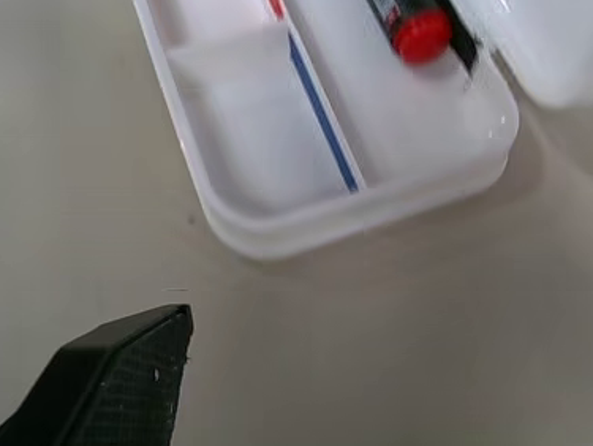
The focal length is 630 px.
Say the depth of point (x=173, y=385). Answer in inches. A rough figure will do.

Roughly 4 in

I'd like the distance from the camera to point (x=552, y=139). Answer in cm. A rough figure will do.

Roughly 16 cm

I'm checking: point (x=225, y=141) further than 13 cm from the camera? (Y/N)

Y

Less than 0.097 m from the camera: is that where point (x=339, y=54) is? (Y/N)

N

